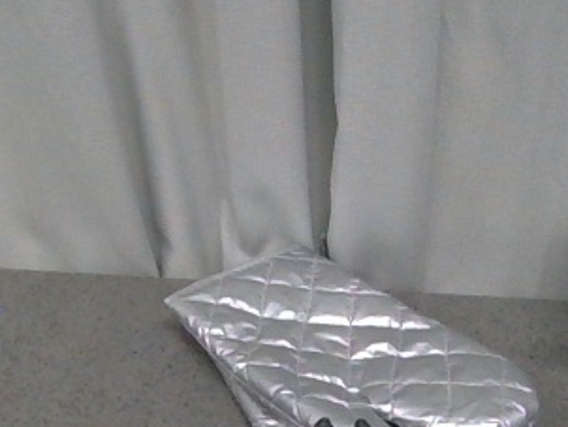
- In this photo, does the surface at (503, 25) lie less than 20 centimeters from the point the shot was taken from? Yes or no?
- no
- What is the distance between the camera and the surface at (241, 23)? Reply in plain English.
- 56.8 centimeters from the camera.
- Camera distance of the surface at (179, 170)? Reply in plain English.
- It's 64.2 centimeters away.
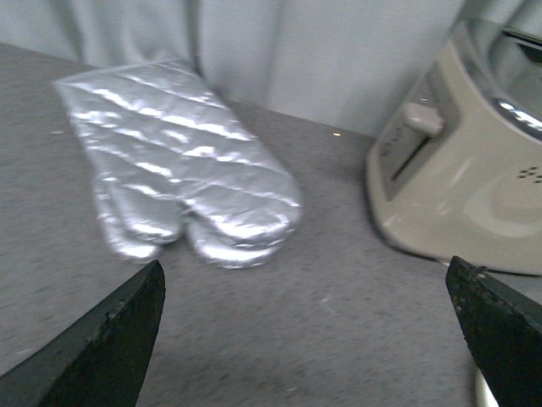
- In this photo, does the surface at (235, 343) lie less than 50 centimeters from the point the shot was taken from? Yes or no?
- yes
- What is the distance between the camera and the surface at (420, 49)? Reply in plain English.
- 36.3 centimeters from the camera.
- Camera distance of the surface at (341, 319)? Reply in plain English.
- It's 29.8 centimeters away.
